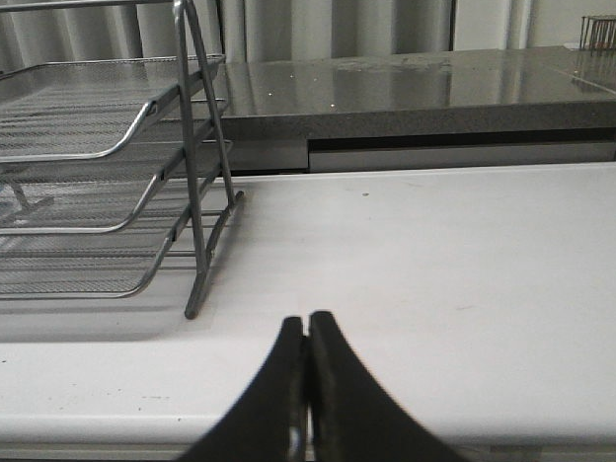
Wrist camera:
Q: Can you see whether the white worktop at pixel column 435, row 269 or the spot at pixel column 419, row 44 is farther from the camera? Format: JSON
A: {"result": "spot at pixel column 419, row 44"}
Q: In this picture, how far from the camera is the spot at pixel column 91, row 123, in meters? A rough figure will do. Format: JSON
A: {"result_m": 0.46}
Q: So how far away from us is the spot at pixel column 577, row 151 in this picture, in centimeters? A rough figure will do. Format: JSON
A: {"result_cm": 73}
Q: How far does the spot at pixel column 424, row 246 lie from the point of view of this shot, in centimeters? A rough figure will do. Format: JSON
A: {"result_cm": 54}
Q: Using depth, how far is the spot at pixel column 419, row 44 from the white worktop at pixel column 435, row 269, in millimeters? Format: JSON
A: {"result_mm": 1074}
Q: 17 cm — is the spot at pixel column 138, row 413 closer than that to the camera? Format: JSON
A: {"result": false}
